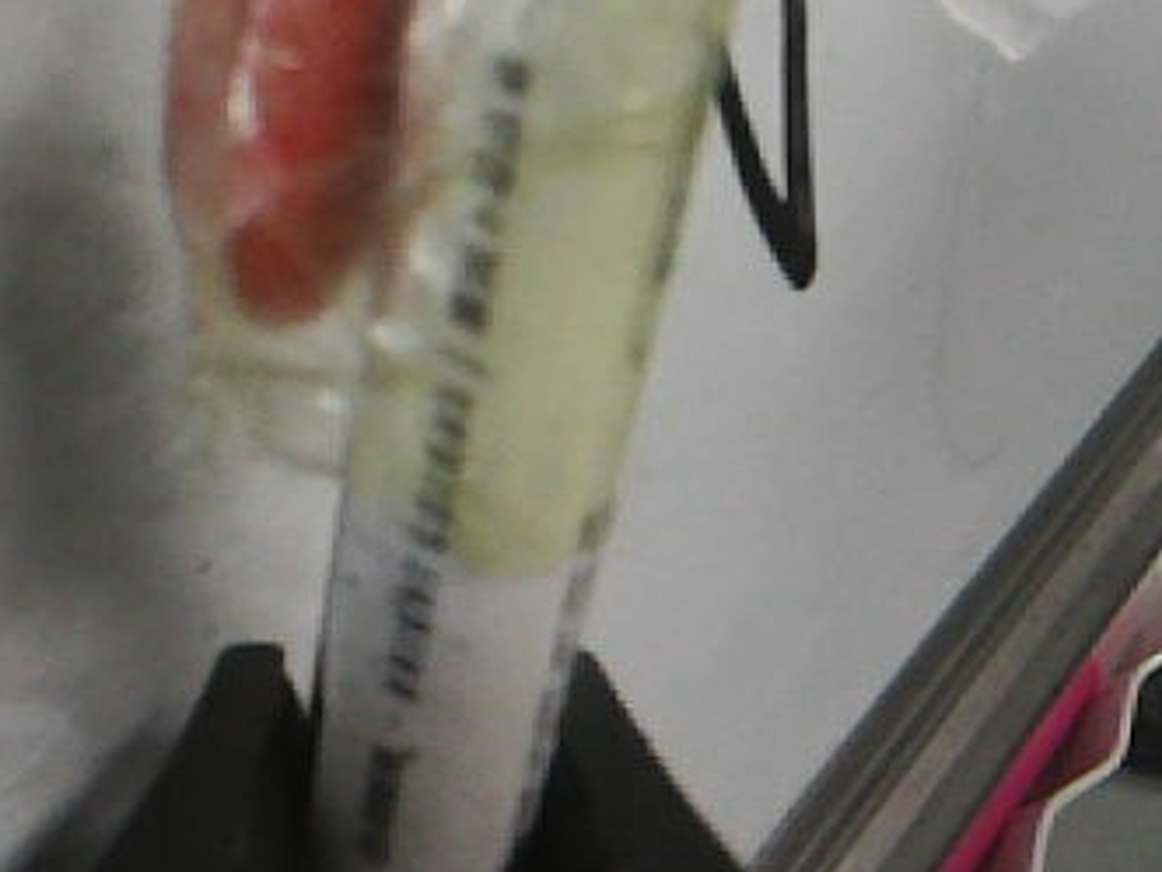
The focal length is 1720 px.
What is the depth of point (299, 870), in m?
0.093
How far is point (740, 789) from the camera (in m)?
0.175
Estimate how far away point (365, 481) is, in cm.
8.5
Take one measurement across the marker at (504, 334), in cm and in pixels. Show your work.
Actual size ≈ 1.3 cm
Endpoints: (378, 311), (646, 361)
Size in the image = √((646 − 378)² + (361 − 311)²) = 273 px
